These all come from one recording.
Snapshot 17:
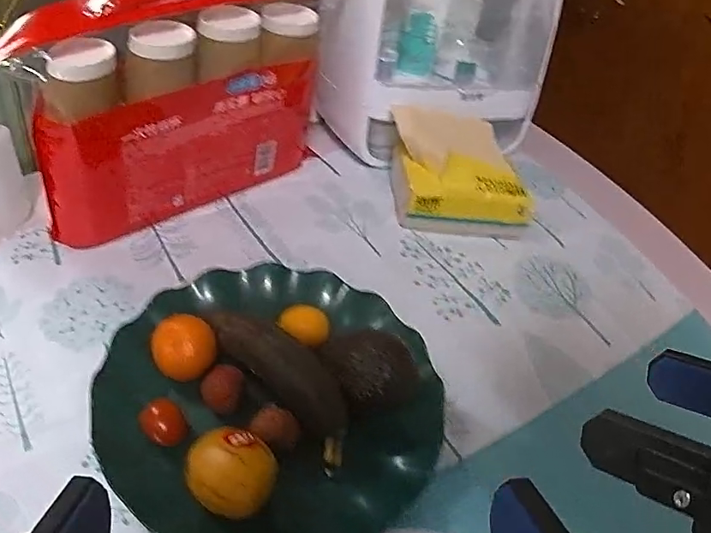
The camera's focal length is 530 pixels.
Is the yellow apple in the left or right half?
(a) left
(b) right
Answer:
a
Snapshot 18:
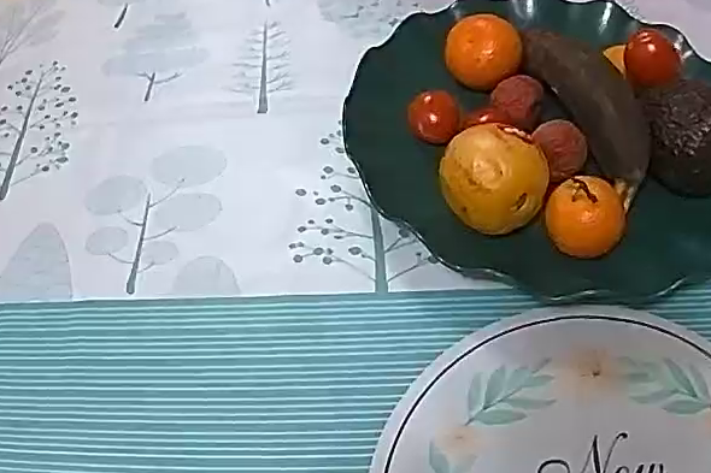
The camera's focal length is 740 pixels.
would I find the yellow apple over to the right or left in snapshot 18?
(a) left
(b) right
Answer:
b
